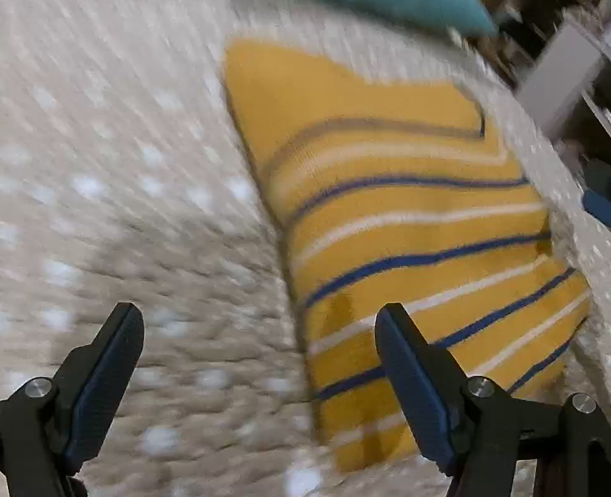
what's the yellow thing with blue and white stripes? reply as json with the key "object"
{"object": "folded piece of striped fabric, maybe a garment"}
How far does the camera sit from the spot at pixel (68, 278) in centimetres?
Approximately 17.3cm.
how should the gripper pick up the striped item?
pinch a fold or edge of the fabric between the fingers and lift slowly so it doesn't slip or drag.
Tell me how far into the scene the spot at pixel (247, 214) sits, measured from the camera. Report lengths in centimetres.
Approximately 23.4cm.
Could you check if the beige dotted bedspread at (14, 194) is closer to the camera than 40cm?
Yes.
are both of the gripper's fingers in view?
yes, both dark fingers can be seen at the bottom of the photo.
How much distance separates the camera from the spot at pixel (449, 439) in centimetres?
Approximately 6.9cm.
